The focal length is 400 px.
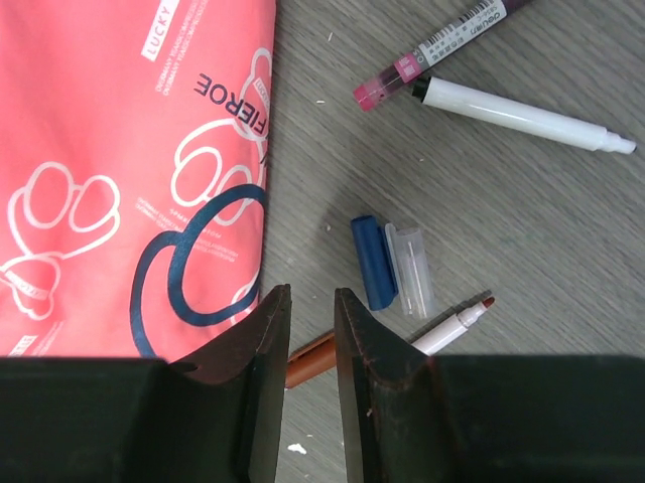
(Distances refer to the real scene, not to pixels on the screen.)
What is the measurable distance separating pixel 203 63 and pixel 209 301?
0.10 meters

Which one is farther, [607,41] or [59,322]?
[59,322]

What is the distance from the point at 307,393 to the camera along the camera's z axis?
0.690 ft

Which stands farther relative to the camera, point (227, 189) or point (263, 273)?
point (263, 273)

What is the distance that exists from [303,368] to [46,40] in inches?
6.57

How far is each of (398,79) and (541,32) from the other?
53mm

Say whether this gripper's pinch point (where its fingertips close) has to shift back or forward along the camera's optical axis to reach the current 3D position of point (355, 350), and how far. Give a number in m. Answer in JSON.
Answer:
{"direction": "back", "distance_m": 0.064}

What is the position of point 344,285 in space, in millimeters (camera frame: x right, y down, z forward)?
(13, 19, 187)

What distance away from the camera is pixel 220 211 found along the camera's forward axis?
0.16 m

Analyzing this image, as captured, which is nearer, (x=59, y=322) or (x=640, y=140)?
(x=640, y=140)

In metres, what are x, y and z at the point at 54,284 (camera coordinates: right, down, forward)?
(-0.110, 0.016, 0.164)

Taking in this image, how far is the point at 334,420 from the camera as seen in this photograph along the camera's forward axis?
8.37 inches

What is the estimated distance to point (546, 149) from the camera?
154 millimetres

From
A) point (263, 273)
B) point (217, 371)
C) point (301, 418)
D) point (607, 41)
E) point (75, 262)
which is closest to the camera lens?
point (217, 371)

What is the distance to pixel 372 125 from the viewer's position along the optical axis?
163mm

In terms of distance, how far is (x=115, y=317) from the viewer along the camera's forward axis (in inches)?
6.75

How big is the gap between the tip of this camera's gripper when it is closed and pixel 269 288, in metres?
0.05

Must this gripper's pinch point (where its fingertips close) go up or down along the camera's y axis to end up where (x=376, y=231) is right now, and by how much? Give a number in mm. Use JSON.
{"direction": "up", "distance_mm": 24}

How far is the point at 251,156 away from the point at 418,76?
2.85 inches

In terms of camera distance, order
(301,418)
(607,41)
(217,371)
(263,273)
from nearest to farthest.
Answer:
(217,371) < (607,41) < (263,273) < (301,418)

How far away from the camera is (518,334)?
0.18 metres

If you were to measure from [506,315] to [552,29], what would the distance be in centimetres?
11.5

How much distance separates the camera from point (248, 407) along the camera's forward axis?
0.07m

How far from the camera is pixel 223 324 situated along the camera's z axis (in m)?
0.19

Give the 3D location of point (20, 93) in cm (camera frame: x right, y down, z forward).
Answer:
(-9.9, -5.1, 13.1)

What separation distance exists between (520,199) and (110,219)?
0.557 ft

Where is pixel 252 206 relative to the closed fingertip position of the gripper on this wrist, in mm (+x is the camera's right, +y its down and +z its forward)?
(-25, -35, 20)
